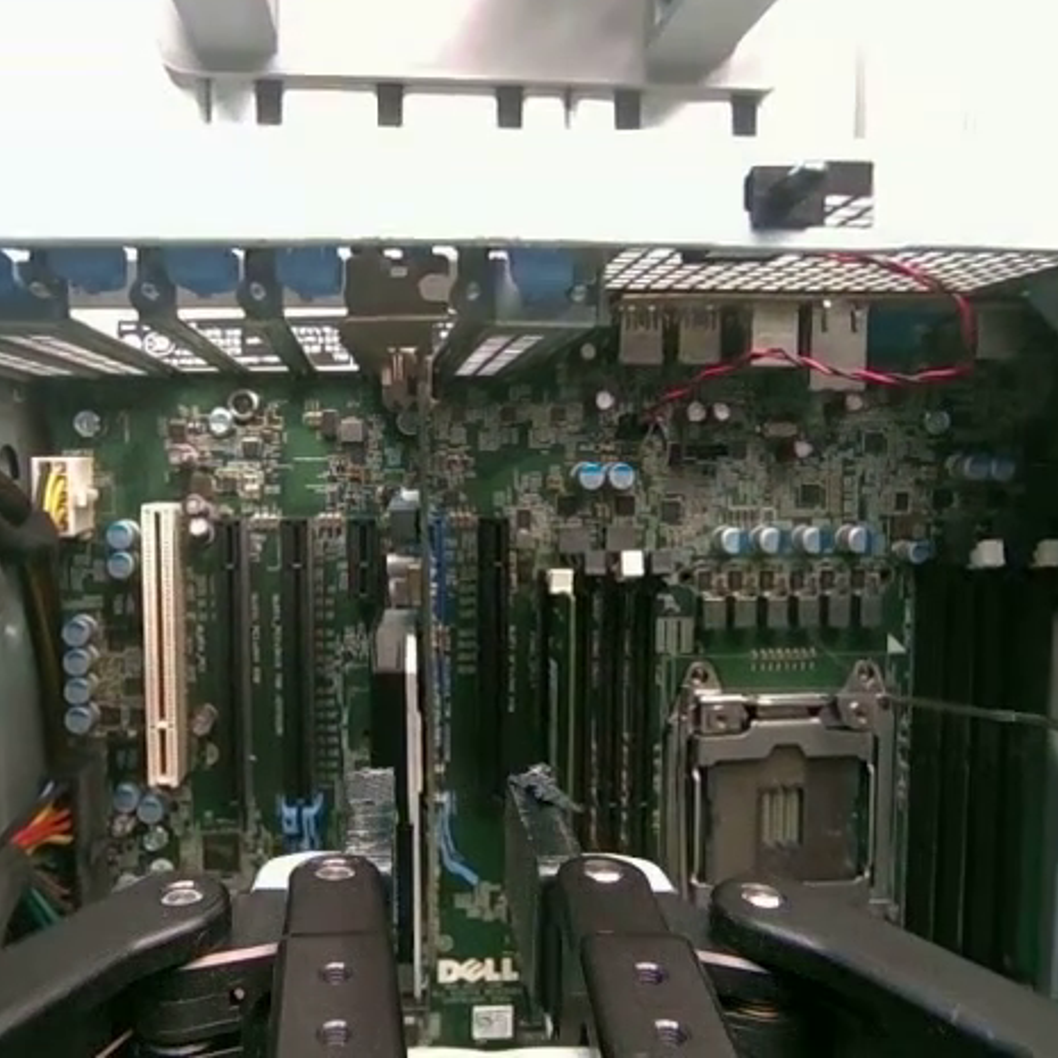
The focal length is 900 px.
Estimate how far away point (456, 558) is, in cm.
28.3
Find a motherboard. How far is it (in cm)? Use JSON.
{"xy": [608, 574], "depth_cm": 27.6}
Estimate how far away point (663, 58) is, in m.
0.291
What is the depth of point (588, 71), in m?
0.293
